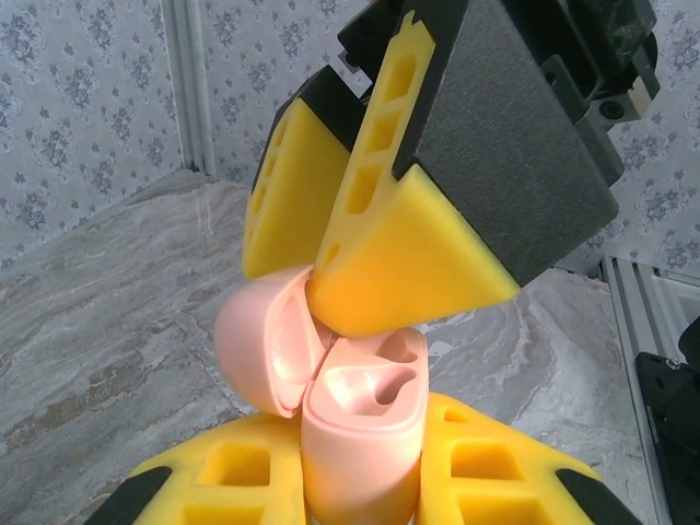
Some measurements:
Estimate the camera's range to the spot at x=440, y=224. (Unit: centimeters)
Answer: 6.9 cm
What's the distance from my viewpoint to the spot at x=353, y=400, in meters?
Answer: 0.073 m
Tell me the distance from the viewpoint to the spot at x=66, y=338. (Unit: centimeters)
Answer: 43.5 cm
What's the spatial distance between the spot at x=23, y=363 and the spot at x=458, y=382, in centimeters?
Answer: 42.5 cm
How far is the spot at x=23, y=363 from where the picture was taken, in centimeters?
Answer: 40.6 cm
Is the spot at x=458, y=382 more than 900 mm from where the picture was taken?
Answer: no
